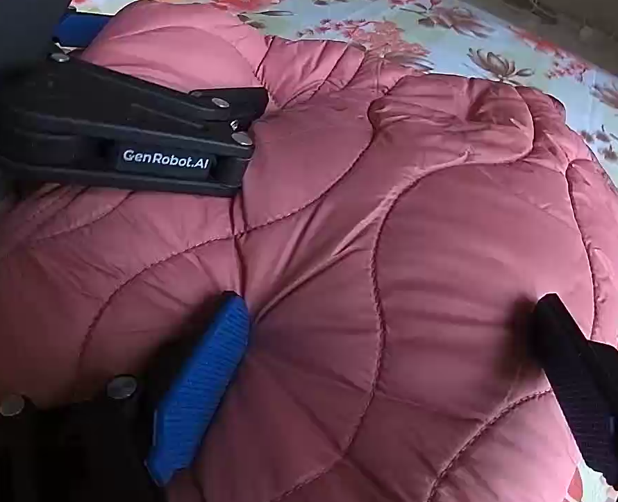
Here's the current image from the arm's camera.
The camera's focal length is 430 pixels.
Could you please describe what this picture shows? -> Black gripper parts, one with a blue ridged pad, are positioned over a puffy pink quilted item lying on a floral fabric.
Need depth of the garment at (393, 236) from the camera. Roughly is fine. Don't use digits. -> one hundred twenty-three millimetres
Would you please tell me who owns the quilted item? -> I'm sorry, but the photo can't tell me who owns it.
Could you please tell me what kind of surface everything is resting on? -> A light fabric with a floral print
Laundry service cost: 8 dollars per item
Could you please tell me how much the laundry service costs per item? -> 8 dollars
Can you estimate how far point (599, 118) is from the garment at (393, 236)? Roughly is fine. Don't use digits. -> three hundred twenty-six millimetres
